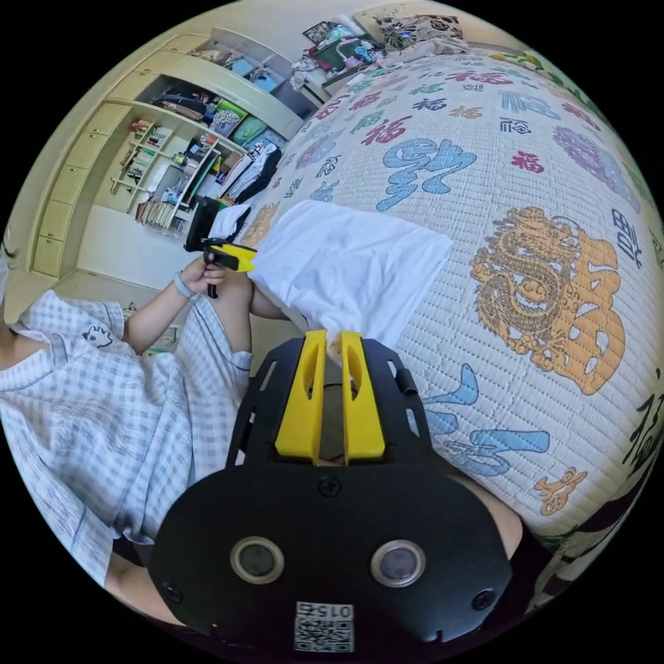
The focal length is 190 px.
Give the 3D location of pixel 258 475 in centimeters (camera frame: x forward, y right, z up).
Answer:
(4.5, -2.1, -4.0)

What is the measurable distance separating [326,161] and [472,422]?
1.744 feet

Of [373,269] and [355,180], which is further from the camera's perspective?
[355,180]

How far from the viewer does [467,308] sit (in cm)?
14.4

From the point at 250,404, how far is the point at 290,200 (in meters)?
0.49

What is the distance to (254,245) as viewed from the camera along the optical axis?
17.97 inches

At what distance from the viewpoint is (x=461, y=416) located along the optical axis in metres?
0.13

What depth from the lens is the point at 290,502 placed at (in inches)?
1.56

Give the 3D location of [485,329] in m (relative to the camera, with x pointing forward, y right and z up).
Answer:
(0.131, 0.129, 0.006)

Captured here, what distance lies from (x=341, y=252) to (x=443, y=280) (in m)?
0.12

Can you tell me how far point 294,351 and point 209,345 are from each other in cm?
36.2

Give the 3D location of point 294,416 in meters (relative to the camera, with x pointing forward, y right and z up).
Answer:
(0.069, -0.014, -0.030)

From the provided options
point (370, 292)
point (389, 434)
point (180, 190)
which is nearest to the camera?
point (389, 434)

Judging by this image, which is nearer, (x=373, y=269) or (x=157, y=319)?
(x=373, y=269)

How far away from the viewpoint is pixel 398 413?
0.226ft

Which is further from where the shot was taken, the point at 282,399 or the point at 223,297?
the point at 223,297

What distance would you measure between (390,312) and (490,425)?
135mm

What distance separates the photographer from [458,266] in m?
0.15

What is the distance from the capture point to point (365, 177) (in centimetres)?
25.2

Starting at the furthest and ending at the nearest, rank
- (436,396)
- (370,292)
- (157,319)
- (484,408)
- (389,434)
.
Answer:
(157,319) > (370,292) > (436,396) > (484,408) > (389,434)

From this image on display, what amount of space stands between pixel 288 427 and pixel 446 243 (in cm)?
20.7

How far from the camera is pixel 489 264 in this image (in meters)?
0.13

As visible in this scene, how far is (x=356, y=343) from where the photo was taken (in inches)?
4.23
